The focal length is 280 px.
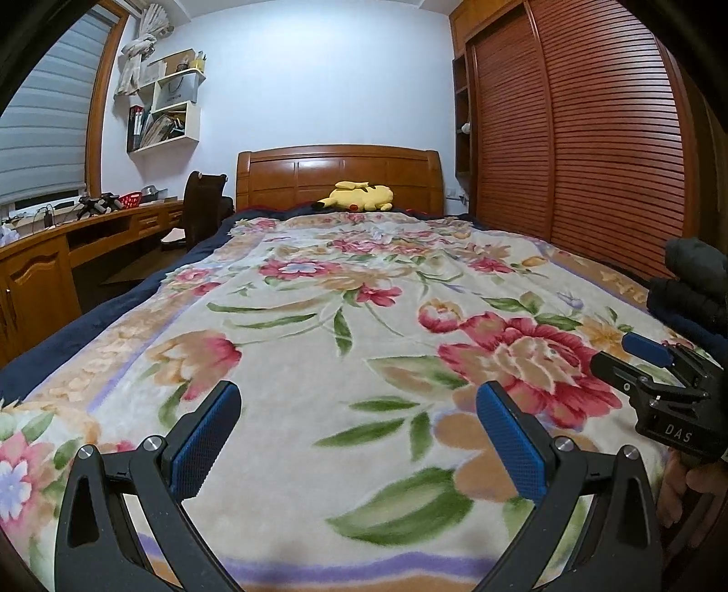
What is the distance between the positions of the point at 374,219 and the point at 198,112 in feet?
4.87

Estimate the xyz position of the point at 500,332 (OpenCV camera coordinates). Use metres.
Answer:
(0.207, 0.038, 0.374)

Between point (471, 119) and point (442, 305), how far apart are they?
1566 millimetres

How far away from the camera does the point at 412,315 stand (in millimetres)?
435

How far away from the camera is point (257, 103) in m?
1.47

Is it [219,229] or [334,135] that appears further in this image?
[334,135]

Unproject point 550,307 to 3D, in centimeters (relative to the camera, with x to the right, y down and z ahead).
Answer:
(36.3, 0.1, 44.4)

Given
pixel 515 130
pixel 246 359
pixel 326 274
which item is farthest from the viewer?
pixel 515 130

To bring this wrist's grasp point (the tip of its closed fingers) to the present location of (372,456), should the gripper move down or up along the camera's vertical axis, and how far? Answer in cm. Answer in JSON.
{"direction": "down", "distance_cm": 7.8}

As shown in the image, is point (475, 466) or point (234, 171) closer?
point (475, 466)

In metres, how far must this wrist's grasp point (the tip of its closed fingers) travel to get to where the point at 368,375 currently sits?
0.17

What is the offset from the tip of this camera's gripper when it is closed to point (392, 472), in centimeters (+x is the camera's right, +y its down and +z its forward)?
(2.5, 8.4, 4.5)

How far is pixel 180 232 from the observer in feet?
4.28

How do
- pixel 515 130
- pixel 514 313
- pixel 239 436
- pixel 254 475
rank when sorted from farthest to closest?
pixel 515 130, pixel 514 313, pixel 239 436, pixel 254 475

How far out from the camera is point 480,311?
440mm

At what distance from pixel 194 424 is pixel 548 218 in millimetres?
1323

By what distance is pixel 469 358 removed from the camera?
0.32m

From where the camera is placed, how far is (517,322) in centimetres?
40.0

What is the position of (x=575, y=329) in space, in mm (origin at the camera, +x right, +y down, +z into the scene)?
(359, 37, 365)

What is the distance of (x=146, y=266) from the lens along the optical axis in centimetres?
101.2

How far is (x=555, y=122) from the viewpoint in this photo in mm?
773

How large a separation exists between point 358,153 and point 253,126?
2.491 ft

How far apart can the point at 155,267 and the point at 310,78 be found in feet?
5.17

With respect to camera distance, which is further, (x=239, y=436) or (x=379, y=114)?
(x=379, y=114)

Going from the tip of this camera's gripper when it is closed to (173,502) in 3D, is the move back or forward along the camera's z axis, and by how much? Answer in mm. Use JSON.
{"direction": "back", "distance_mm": 87}

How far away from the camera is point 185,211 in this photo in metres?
0.99

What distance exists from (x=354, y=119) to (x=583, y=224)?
1.55m
